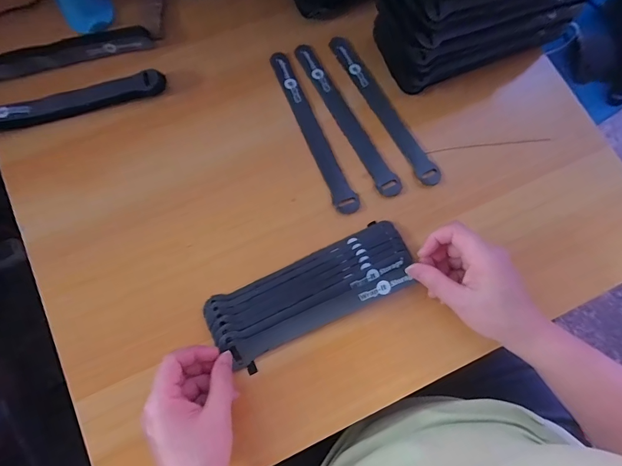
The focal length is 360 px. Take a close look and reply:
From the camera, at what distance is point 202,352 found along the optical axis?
1.022 ft

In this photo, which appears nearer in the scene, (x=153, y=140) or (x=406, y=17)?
(x=406, y=17)

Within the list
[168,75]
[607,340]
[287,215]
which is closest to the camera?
[287,215]

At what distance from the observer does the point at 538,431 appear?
326 millimetres

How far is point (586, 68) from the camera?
0.536 meters

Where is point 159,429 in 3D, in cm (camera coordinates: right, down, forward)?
(-11.1, 14.4, 26.4)

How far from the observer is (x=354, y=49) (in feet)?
1.396

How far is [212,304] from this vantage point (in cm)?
34.2

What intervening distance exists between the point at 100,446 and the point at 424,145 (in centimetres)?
42.7

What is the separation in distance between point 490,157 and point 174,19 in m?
0.408

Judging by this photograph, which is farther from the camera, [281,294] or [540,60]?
[540,60]

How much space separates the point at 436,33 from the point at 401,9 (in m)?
0.043

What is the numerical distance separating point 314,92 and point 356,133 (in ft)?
0.230

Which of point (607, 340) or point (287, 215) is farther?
point (607, 340)

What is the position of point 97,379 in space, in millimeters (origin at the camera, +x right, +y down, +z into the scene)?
(-195, 134, 330)

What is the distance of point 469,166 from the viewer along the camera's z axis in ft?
1.264

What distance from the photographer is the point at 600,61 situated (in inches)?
22.79

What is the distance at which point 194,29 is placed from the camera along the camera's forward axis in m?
0.443

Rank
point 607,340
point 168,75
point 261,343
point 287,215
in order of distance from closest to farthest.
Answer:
point 261,343 → point 287,215 → point 168,75 → point 607,340

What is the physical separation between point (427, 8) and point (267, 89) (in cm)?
18.3

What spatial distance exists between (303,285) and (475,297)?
0.152 meters

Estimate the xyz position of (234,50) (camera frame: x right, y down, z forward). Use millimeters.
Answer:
(-90, -217, 429)

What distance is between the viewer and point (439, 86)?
408mm
